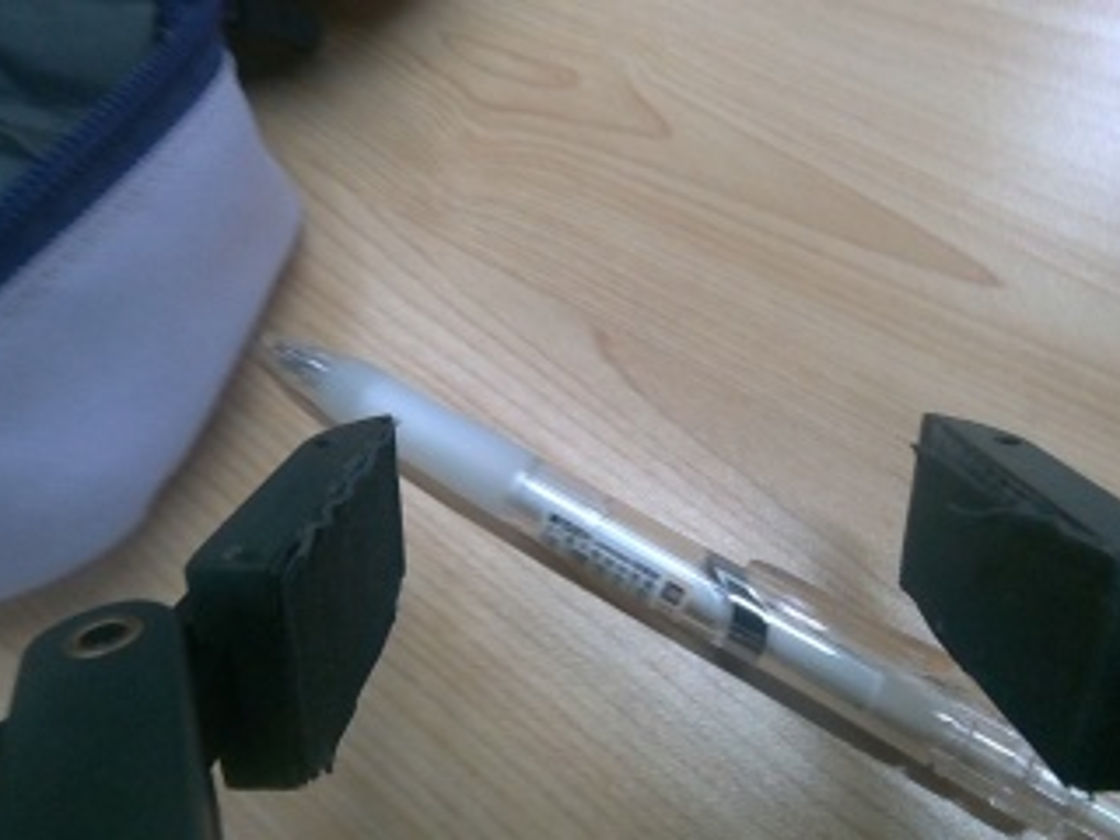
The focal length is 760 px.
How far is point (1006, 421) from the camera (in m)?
0.13
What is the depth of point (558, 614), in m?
0.12
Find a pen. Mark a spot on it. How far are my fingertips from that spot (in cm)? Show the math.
Where the fingertips would meet: at (649, 477), depth ≈ 11.2 cm
Pen: at (649, 568), depth ≈ 11.3 cm
Ahead = object depth - fingertip depth = 11.3 - 11.2 = 0.1 cm
Right of the fingertips ≈ 0.0 cm
Down from the fingertips ≈ 1.4 cm
Total distance = √(ahead² + right² + down²) = √(0.1² + 0.0² + 1.4²) = 1.4 cm
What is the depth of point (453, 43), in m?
0.17
